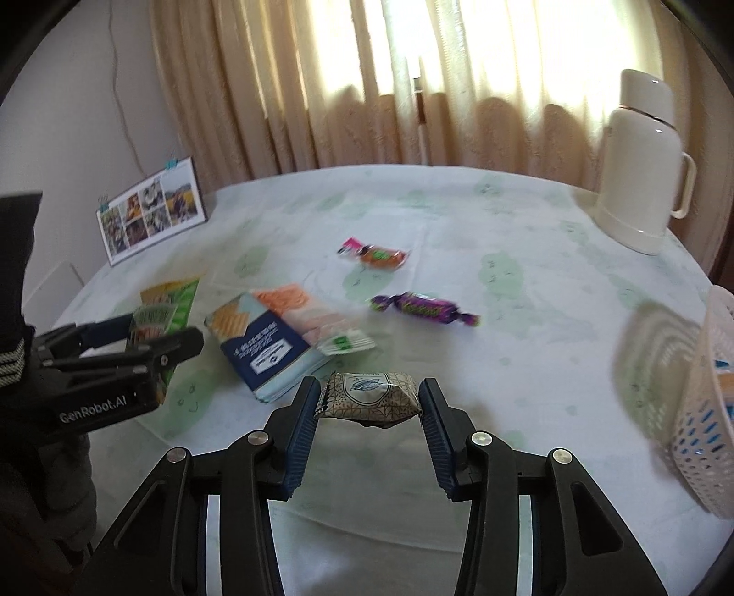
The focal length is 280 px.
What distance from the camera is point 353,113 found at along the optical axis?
770 mm

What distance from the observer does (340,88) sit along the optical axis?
0.713 m

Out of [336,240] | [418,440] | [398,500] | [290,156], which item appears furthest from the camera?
[290,156]

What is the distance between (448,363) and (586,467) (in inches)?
4.50

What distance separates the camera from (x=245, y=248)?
34.2cm

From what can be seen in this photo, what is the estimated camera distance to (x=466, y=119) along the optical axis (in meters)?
0.604

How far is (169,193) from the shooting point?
0.427 m

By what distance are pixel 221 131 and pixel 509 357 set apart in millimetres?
1197

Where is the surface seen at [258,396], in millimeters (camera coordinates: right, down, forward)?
(-67, 53, 158)

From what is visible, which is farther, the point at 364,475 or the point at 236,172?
the point at 236,172

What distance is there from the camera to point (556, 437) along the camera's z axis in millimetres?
123

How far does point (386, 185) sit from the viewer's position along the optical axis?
1.363 feet

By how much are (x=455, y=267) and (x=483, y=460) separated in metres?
0.206

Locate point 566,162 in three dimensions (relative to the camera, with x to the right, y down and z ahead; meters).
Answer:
(0.641, -0.476, 0.650)

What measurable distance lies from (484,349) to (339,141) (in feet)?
2.949

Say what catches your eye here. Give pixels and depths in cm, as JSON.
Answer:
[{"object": "brown wrapped snack", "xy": [369, 399], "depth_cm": 10.7}, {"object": "cracker pack", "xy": [271, 353], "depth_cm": 18.1}, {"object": "table", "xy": [528, 367], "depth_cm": 16.2}]

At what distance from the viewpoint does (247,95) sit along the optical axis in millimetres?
713

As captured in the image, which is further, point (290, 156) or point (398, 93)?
point (290, 156)
